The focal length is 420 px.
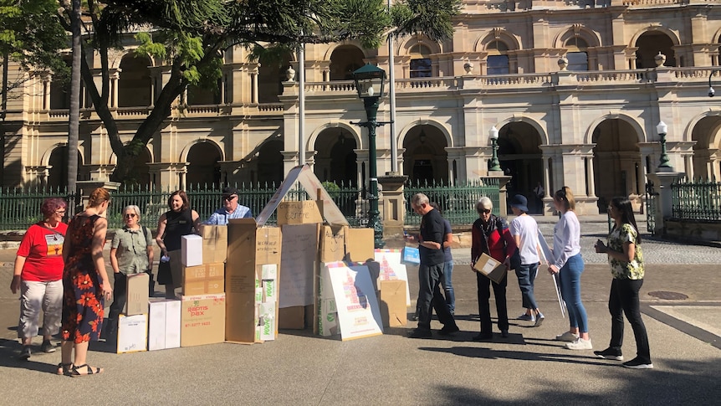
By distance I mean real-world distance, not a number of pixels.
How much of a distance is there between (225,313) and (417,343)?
243 centimetres

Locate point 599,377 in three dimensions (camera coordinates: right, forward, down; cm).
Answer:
(232, 405, 170)

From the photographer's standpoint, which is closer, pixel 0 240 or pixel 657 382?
pixel 657 382

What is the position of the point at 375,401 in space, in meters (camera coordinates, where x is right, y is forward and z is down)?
(0.13, 3.59, 1.71)

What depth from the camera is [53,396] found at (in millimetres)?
3748

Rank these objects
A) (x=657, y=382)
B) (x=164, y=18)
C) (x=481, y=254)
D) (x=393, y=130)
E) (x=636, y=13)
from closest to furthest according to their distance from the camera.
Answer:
(x=657, y=382), (x=481, y=254), (x=164, y=18), (x=393, y=130), (x=636, y=13)

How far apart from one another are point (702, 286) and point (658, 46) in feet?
89.8

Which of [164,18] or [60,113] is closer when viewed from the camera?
[164,18]

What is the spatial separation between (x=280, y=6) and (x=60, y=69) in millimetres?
15414

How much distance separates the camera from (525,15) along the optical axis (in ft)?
89.0

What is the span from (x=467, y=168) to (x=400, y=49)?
9.81 m

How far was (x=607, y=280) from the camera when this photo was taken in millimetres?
8836

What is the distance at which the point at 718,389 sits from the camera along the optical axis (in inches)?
147

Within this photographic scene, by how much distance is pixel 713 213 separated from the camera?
1351cm

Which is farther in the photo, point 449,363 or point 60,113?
point 60,113

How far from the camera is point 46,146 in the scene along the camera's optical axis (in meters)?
27.9

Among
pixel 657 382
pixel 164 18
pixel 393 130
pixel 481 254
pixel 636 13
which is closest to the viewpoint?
pixel 657 382

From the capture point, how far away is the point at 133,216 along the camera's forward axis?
546 centimetres

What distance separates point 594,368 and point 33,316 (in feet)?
20.2

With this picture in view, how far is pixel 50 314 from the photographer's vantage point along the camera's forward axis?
4879mm

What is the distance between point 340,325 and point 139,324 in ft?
7.84

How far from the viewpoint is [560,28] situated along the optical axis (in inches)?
1066

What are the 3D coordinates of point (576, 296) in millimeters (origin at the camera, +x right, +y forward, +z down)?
(2527, 4875, 1095)
